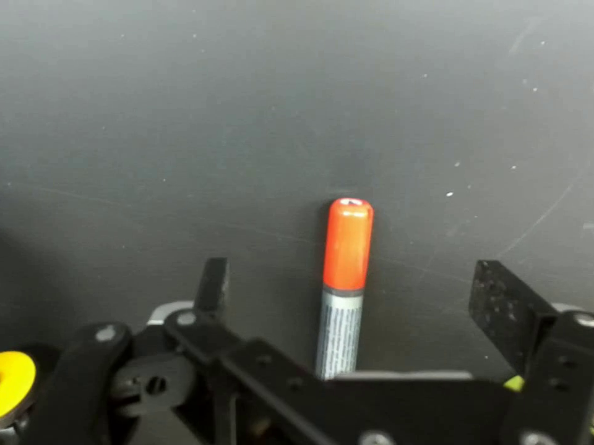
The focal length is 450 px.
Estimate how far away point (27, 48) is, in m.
0.179
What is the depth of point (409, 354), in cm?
21.9
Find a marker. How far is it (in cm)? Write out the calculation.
Pixel: (349, 224)
Endpoints: (324, 287), (363, 291)
Size in the image = √((363 - 324)² + (291 - 287)²) = 39 px
Real size ≈ 1.7 cm
Depth = focal length · real size / size in the image = 450 · 1.7 / 39 = 19.6 cm
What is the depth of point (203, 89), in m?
0.184
